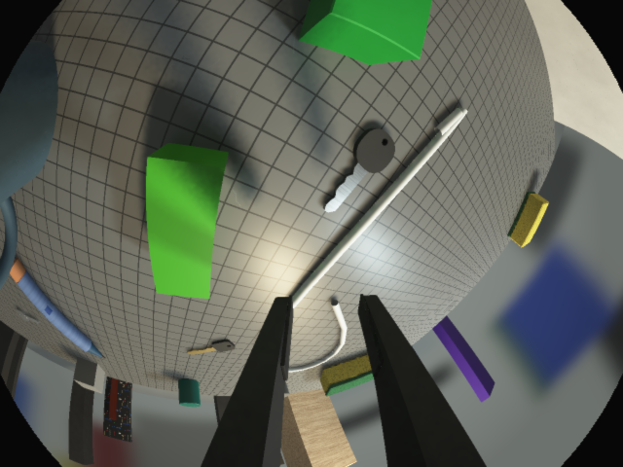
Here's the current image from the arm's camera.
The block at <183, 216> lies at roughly 6.8 cm from the camera.
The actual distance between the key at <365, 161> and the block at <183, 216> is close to 8.7 cm.
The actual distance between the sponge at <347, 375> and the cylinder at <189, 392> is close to 22.4 cm.
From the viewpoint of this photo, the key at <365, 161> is 10.2 cm away.
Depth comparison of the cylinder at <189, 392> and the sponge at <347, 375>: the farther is the sponge.
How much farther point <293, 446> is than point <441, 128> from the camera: 86.0 cm.
